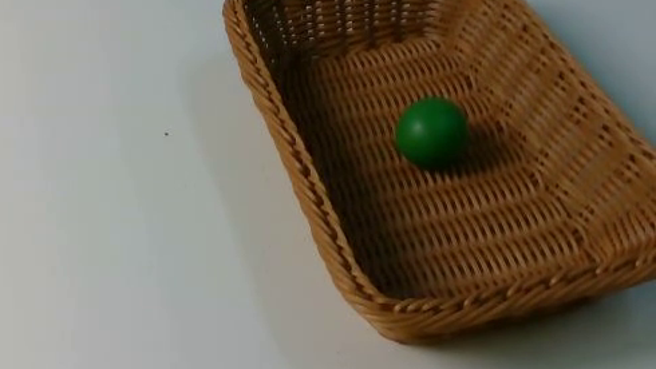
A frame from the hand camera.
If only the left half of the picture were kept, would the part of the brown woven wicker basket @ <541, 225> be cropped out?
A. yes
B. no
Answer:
A
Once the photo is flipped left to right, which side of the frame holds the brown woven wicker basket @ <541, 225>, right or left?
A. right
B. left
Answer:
B
